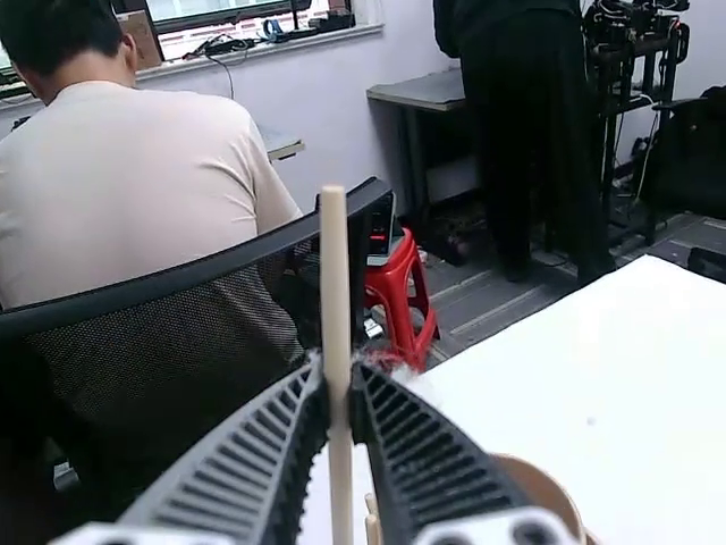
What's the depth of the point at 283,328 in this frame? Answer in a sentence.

From the lens, the point at 283,328 is about 647 mm away.

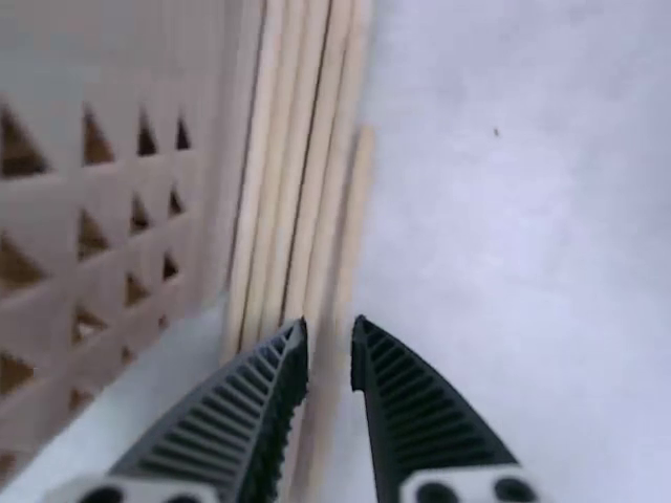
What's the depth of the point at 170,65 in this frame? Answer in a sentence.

From the lens, the point at 170,65 is about 96 mm away.

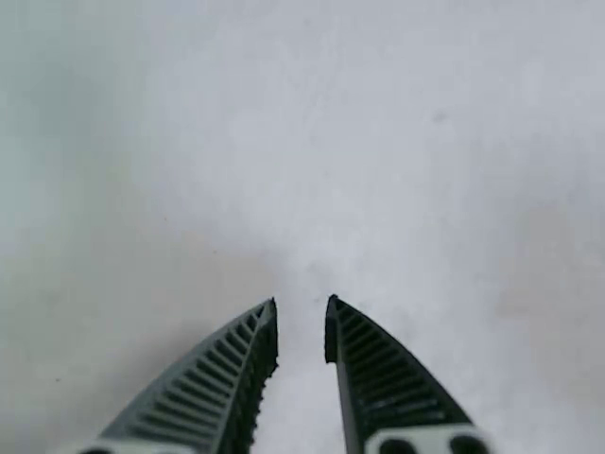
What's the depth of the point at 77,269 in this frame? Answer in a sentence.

From the lens, the point at 77,269 is about 143 mm away.

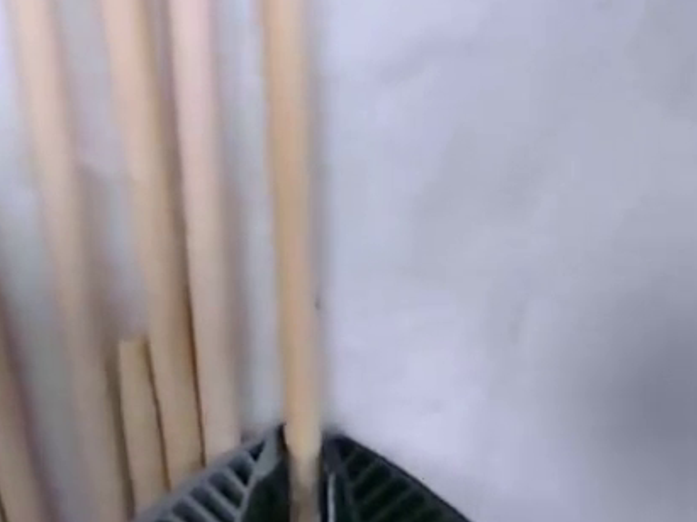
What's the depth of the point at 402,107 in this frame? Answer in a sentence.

From the lens, the point at 402,107 is about 103 mm away.

